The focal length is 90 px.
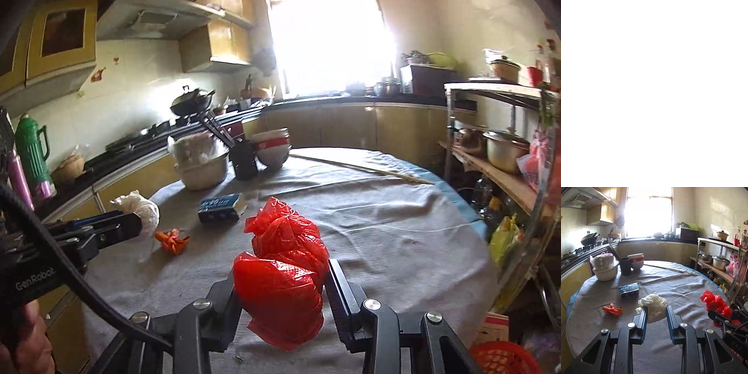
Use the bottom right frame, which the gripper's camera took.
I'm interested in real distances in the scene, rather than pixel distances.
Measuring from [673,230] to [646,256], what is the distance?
1.03 meters

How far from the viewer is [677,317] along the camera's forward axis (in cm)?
9.1

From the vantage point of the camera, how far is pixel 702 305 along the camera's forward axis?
1.053ft

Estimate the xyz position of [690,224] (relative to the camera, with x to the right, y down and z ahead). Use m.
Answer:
(0.778, -1.257, 1.556)

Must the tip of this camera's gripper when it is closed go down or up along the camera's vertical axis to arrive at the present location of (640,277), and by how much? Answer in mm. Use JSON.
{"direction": "up", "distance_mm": 58}

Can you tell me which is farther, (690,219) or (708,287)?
(690,219)

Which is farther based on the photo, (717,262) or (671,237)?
(671,237)

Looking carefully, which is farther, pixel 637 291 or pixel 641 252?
pixel 641 252

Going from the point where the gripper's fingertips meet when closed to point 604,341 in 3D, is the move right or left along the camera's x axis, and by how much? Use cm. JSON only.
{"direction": "left", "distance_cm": 4.4}

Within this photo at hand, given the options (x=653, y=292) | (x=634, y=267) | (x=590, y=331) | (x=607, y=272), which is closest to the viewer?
(x=590, y=331)

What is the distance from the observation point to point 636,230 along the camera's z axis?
1.90 metres

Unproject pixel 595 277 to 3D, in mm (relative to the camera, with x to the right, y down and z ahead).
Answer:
(-441, -31, 554)

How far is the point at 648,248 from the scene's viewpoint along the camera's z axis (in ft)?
5.13

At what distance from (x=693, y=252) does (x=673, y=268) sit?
1.23m

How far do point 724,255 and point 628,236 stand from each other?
2.07 m

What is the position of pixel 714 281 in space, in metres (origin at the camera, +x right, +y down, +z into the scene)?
(0.678, -0.004, 0.828)

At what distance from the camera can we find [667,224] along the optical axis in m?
1.87

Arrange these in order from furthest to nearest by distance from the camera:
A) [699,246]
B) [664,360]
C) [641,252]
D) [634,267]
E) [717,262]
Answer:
1. [641,252]
2. [699,246]
3. [717,262]
4. [634,267]
5. [664,360]

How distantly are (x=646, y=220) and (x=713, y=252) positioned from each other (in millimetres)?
1651

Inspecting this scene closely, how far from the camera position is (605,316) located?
0.893ft

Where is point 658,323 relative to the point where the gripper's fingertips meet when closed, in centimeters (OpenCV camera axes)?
(0.9, 9.6, 13.0)

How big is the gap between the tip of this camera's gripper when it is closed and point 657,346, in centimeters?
14.8

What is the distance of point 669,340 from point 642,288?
11.17 inches

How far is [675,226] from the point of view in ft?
6.02

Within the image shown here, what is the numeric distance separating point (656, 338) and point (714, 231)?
5.944 ft

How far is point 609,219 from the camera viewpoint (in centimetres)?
133.3

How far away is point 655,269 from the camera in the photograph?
640 mm
